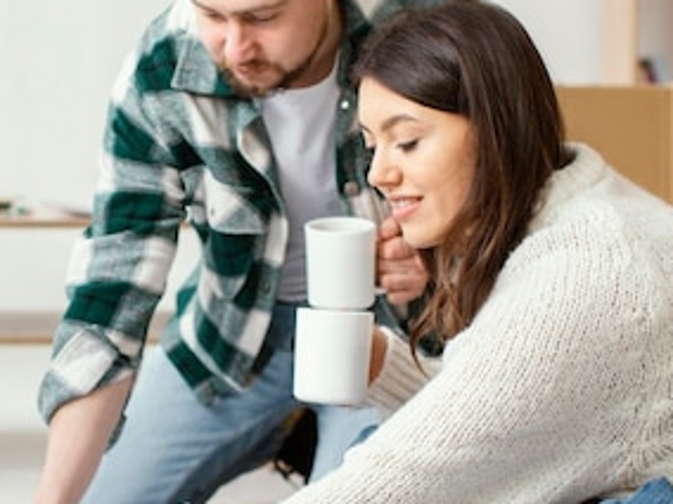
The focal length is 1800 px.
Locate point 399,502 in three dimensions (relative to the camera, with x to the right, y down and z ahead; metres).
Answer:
(0.05, 0.20, 1.45)

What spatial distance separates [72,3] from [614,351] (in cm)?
408

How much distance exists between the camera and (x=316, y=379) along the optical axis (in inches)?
60.8

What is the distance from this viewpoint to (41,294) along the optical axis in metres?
5.43

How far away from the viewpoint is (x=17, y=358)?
17.1ft

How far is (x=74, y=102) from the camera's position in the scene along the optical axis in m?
5.37

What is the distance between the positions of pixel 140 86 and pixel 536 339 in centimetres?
81

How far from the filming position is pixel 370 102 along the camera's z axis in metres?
1.59

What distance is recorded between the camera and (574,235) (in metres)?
1.52

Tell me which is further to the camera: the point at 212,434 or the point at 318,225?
the point at 212,434

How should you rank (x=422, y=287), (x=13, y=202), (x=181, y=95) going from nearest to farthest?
(x=422, y=287), (x=181, y=95), (x=13, y=202)

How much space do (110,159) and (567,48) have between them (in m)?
3.76

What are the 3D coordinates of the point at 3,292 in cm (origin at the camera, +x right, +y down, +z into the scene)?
(-101, 12, 541)

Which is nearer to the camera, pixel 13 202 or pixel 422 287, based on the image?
pixel 422 287

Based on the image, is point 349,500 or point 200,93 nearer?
point 349,500

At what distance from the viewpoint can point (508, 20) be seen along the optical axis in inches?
62.0

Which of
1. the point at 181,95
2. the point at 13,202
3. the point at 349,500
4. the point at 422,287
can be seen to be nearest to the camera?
the point at 349,500

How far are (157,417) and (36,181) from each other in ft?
9.87

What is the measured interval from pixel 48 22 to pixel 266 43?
140 inches

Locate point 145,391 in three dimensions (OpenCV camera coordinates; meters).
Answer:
(-0.27, 0.20, 2.50)

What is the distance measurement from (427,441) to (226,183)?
756 millimetres

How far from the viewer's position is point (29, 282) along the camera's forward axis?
544 centimetres

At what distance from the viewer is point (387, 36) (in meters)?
1.61
